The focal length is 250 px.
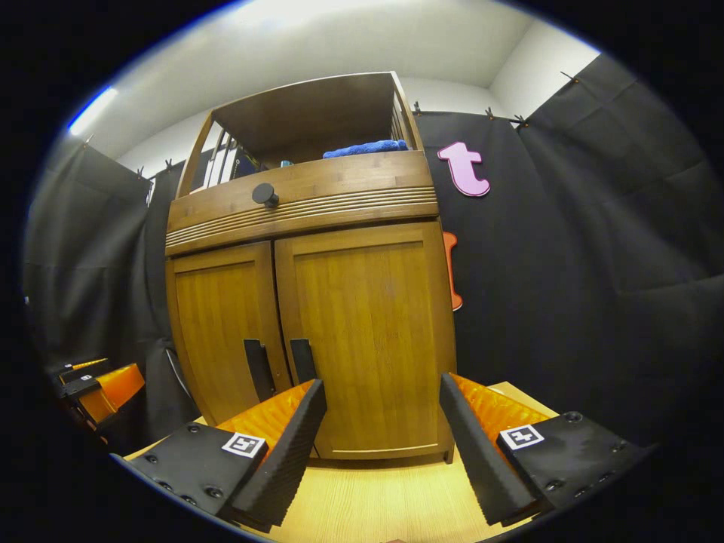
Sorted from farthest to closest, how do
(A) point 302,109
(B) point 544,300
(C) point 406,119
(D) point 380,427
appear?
(B) point 544,300 > (A) point 302,109 > (C) point 406,119 > (D) point 380,427

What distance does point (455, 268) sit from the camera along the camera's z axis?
845 mm

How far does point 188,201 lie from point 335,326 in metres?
0.460

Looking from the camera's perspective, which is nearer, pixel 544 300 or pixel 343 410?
pixel 343 410

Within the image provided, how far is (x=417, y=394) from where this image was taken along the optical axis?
0.362 meters

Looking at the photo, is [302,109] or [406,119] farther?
[302,109]

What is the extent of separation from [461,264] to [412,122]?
0.594 m

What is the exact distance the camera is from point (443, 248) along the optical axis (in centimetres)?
37.5

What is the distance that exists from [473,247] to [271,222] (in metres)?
0.729

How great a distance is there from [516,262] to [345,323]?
78.3cm

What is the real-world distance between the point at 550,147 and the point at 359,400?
1.399 m

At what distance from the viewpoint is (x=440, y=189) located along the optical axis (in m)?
0.870

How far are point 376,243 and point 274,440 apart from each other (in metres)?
0.348

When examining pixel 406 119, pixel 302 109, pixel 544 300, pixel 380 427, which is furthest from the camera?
pixel 544 300

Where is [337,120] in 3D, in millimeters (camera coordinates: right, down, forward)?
(-98, -625, 718)

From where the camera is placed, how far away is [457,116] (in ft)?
2.961

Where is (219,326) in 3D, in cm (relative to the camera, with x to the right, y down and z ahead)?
(-27.8, 11.7, 39.9)

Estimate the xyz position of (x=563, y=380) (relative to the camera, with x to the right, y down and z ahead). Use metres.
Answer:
(0.951, 0.584, 0.730)

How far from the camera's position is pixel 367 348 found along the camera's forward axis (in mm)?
376

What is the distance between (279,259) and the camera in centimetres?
40.2

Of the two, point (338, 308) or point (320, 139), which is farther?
point (320, 139)

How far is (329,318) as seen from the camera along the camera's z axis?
386 mm

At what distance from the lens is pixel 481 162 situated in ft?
2.829
